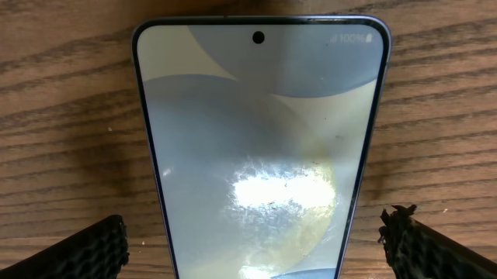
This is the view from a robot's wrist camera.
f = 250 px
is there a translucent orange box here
no

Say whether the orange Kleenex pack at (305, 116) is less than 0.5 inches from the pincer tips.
not in view

